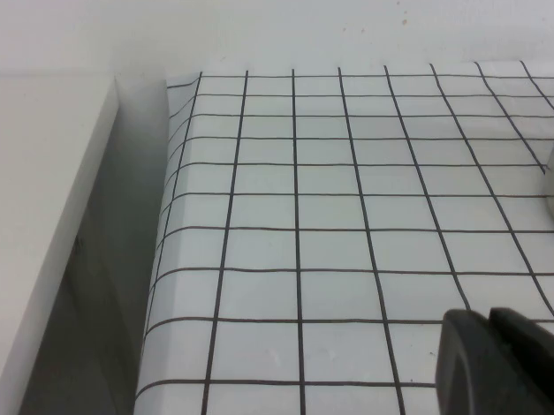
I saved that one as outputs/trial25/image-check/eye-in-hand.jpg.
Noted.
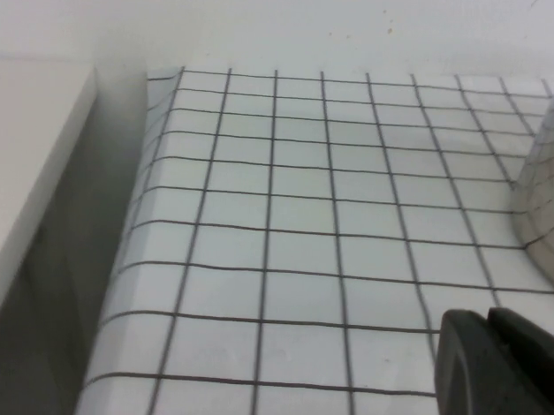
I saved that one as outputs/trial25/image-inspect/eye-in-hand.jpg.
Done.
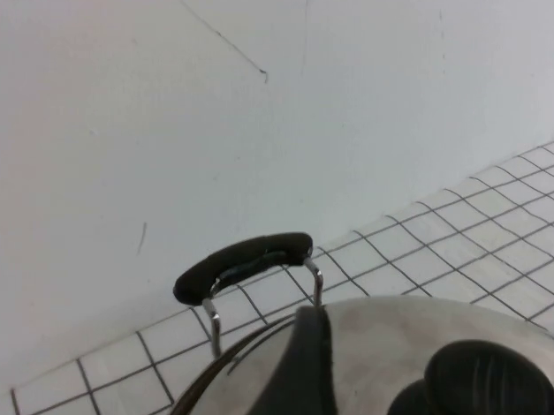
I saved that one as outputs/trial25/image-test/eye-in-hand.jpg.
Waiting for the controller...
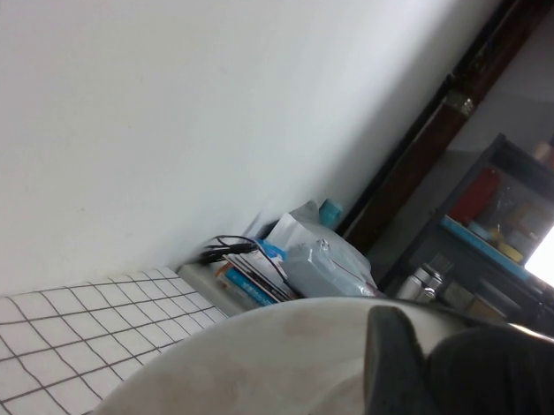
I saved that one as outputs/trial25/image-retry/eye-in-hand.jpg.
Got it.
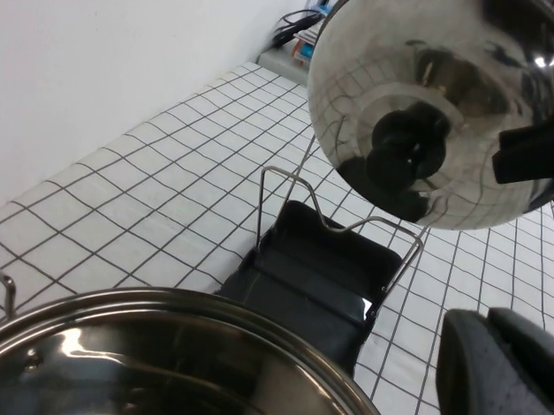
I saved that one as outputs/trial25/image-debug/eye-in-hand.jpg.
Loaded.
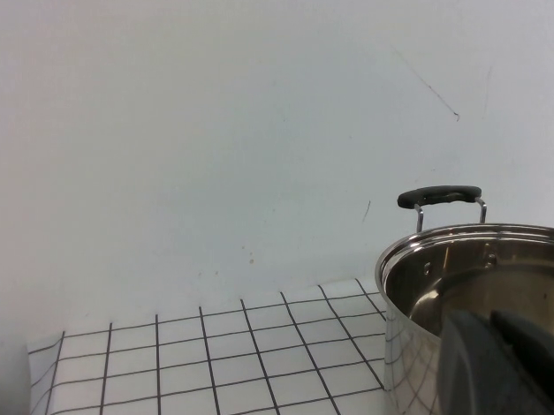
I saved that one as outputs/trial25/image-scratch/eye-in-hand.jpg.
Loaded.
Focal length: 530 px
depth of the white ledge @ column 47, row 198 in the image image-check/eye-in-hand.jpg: 39 centimeters.
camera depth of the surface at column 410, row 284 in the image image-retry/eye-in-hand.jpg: 176 centimeters.
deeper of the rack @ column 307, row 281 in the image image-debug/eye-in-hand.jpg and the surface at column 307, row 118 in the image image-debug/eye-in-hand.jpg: The surface at column 307, row 118 in the image image-debug/eye-in-hand.jpg.
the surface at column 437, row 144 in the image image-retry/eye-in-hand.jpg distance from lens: 202 centimeters.
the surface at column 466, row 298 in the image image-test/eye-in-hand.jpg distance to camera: 53 centimeters.
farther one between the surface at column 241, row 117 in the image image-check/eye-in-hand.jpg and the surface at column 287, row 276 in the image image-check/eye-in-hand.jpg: The surface at column 241, row 117 in the image image-check/eye-in-hand.jpg.
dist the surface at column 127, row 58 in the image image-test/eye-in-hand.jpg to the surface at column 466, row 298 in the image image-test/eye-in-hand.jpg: 38 centimeters.
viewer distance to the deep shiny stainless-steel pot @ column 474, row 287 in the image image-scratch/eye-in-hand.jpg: 49 centimeters.
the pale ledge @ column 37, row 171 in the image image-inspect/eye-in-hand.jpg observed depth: 40 centimeters.
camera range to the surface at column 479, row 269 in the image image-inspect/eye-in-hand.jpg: 36 centimeters.
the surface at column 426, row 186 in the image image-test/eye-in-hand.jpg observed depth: 63 centimeters.
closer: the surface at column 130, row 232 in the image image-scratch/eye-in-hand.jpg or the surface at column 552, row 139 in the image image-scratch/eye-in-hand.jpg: The surface at column 130, row 232 in the image image-scratch/eye-in-hand.jpg.
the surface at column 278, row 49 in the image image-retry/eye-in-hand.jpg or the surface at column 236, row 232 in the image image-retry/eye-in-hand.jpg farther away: The surface at column 236, row 232 in the image image-retry/eye-in-hand.jpg.
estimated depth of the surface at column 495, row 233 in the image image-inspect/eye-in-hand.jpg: 39 centimeters.
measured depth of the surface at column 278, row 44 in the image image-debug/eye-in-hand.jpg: 110 centimeters.
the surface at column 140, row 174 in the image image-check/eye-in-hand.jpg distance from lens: 63 centimeters.
